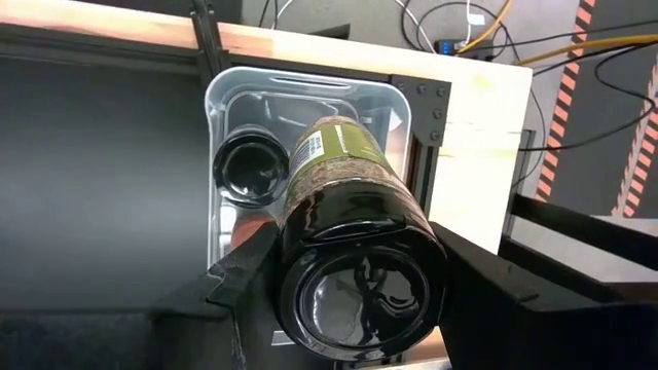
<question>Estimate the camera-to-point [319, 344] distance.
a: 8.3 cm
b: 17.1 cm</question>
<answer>a: 8.3 cm</answer>
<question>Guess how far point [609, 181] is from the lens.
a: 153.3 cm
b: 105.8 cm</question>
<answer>a: 153.3 cm</answer>
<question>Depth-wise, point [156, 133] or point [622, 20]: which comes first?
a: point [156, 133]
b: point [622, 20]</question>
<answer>a: point [156, 133]</answer>
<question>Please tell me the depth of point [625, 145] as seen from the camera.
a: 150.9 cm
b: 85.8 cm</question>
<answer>a: 150.9 cm</answer>
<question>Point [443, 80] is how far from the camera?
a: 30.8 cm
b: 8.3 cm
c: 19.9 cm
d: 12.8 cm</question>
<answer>a: 30.8 cm</answer>
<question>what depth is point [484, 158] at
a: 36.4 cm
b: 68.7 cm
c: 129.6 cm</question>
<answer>a: 36.4 cm</answer>
